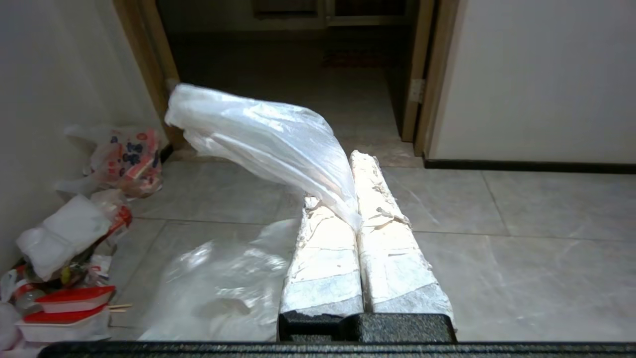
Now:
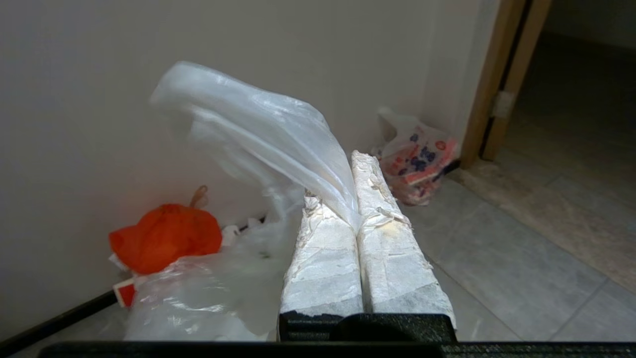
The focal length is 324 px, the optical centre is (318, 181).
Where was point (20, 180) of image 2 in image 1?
out of view
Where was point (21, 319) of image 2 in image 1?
out of view
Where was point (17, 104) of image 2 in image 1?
out of view
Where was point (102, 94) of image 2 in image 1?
out of view
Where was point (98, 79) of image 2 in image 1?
out of view
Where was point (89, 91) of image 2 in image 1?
out of view
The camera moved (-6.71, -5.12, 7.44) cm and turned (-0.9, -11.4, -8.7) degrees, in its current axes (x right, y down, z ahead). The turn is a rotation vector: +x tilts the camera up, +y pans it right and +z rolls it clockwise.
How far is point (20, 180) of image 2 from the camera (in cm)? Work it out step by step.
Match in image 1: out of view, so can't triangulate
Estimated depth: about 66.4 cm
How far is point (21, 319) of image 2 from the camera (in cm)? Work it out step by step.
Match in image 1: out of view, so can't triangulate
Estimated depth: about 83.4 cm
